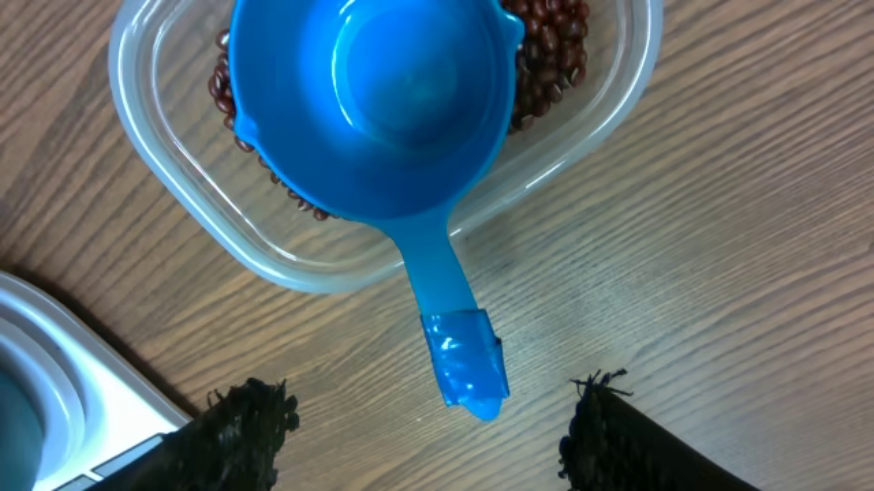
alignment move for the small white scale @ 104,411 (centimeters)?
Left by 19.5 cm, then down by 12.7 cm
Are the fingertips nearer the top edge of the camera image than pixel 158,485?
Yes
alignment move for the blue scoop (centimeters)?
Left by 2.2 cm, then up by 5.8 cm
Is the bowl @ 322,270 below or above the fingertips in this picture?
Above
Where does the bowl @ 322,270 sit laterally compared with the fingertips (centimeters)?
Left by 4.1 cm
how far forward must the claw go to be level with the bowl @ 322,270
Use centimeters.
Roughly 7.2 cm
